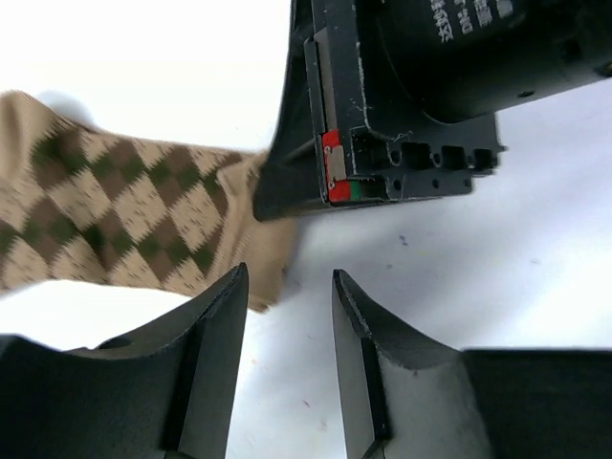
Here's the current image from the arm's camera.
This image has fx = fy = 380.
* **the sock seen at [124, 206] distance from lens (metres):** 0.202
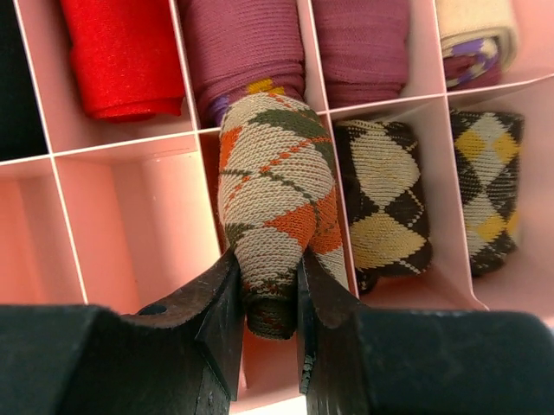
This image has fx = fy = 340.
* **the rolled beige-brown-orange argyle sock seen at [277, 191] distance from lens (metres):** 0.111
